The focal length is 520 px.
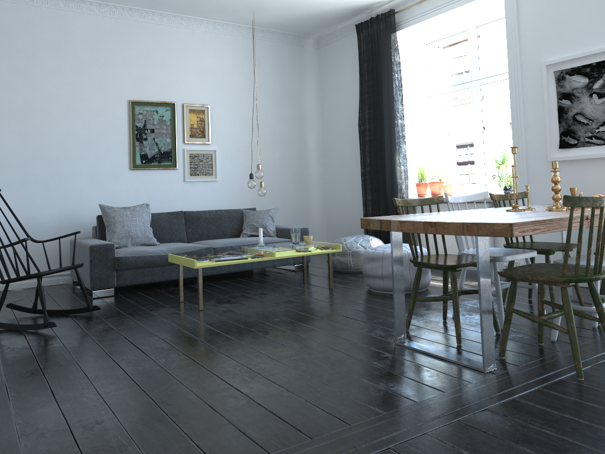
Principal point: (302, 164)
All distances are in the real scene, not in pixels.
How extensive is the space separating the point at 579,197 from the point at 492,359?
0.86 m

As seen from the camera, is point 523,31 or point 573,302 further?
point 523,31

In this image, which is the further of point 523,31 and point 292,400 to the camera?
point 523,31

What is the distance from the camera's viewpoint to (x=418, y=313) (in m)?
3.66

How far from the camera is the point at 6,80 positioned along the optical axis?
5.39 meters

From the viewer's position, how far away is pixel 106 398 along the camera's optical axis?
2313 millimetres

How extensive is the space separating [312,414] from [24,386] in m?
1.44

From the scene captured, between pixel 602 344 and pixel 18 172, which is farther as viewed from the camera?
pixel 18 172

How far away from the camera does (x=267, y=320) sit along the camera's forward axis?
3617mm

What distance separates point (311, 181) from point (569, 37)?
12.7ft

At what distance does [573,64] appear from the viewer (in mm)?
4457

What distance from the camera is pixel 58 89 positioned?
223 inches

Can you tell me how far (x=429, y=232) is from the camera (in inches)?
103

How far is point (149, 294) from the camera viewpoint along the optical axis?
478 cm

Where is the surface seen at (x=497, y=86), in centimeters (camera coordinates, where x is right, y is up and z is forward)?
(212, 85, 565)

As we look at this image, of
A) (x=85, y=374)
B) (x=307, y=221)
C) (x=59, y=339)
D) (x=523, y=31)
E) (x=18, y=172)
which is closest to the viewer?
(x=85, y=374)

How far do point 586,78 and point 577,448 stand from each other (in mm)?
3450

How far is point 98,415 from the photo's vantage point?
83.7 inches

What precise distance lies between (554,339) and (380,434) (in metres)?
1.52

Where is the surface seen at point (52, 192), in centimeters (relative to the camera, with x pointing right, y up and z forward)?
(-267, -29, 556)

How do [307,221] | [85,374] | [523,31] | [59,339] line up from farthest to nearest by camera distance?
[307,221]
[523,31]
[59,339]
[85,374]

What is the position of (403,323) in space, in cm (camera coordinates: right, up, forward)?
(58, -91, 299)

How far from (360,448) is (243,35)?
591 cm
